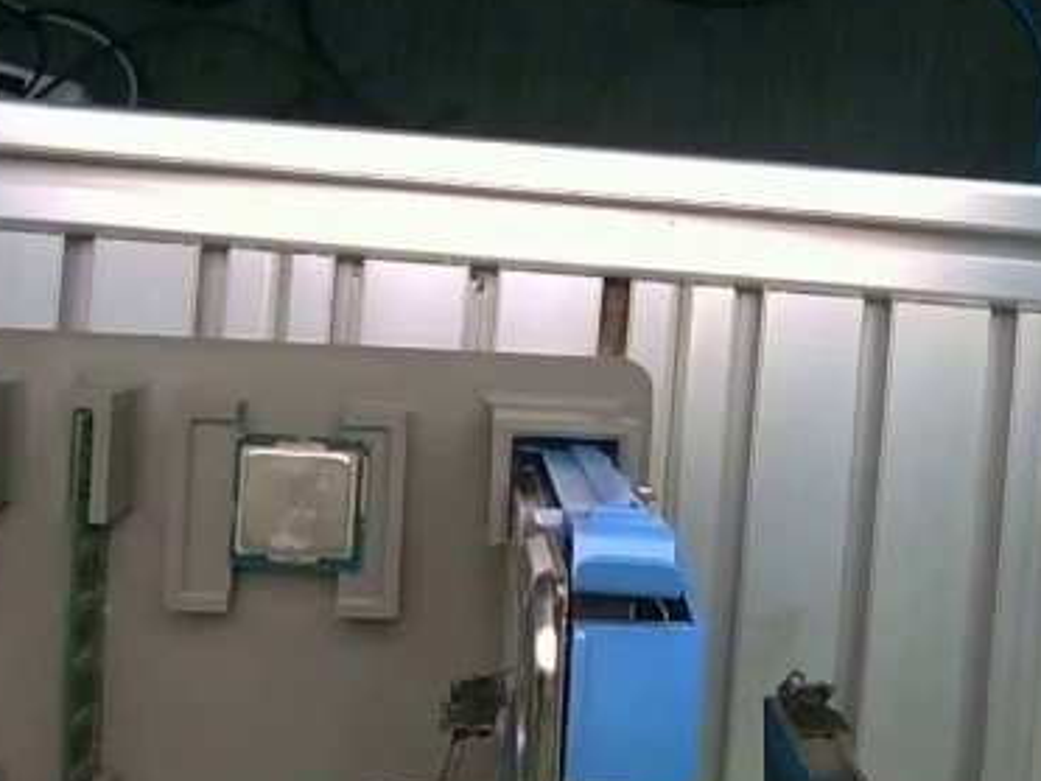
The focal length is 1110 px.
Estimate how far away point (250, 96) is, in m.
1.14
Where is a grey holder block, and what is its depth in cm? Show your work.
Pixel: (367, 597)
Edge pixels: (369, 620), (376, 404)
Apparent size = √((376 - 369)² + (620 - 404)²) = 216 px
True size ≈ 5.9 cm
Depth = focal length × true size / apparent size = 1110 × 5.9 / 216 = 30.3 cm
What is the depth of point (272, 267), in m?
0.32
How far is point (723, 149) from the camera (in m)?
1.15
